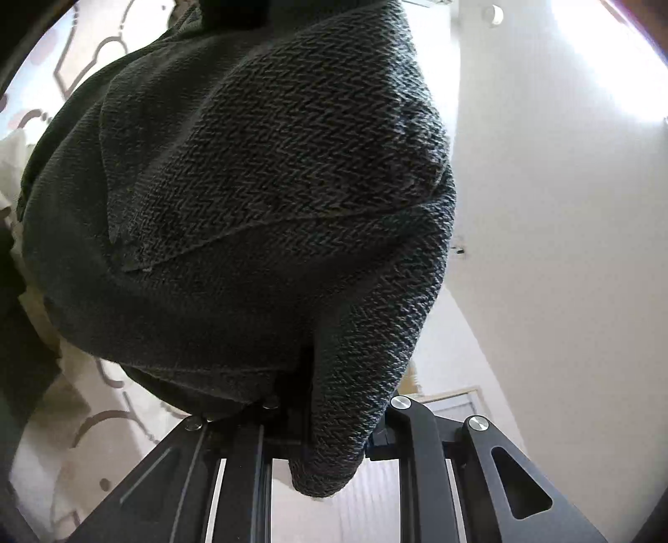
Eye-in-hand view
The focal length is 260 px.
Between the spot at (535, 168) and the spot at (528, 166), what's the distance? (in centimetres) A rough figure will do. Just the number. 4
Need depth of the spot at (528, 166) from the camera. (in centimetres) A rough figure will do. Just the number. 64
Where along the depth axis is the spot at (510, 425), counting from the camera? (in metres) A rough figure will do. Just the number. 0.67
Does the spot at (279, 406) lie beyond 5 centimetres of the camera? yes
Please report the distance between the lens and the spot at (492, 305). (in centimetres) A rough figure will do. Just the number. 91
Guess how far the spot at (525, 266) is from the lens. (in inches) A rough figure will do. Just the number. 29
